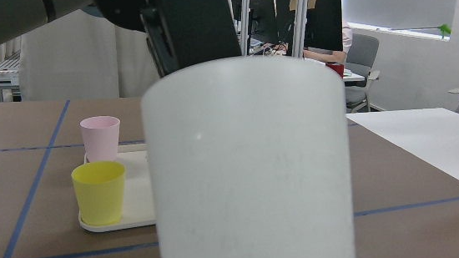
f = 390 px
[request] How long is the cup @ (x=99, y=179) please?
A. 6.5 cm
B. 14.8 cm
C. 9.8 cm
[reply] C
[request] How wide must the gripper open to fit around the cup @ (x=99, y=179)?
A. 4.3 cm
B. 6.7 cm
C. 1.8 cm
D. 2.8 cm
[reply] B
